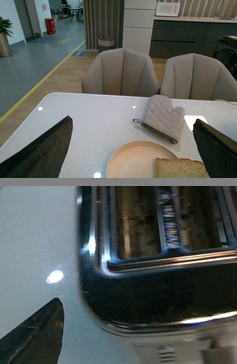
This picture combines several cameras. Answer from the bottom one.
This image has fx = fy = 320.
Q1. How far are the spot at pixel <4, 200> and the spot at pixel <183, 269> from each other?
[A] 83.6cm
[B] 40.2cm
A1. B

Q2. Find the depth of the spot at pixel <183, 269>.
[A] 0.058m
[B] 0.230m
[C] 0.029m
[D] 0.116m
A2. B

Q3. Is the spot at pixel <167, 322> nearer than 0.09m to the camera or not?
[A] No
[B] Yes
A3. A

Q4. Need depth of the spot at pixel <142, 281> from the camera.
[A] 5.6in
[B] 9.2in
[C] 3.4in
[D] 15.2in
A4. B

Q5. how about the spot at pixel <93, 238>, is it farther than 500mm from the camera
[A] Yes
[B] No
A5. B

